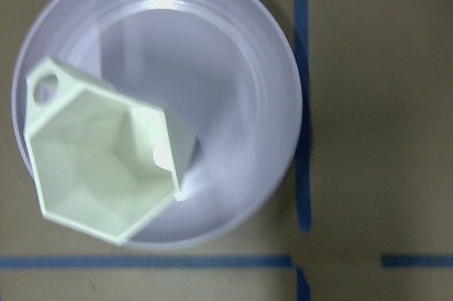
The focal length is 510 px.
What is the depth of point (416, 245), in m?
0.369
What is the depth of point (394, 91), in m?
0.357
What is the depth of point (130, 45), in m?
0.362
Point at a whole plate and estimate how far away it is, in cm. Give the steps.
Pixel: (166, 29)
Opposite edges: (43, 10), (277, 184)
Apparent size = √((277 − 43)² + (184 − 10)²) = 292 px
Actual size ≈ 19.8 cm
Distance = focal length × actual size / apparent size = 510 × 19.8 / 292 = 34.6 cm
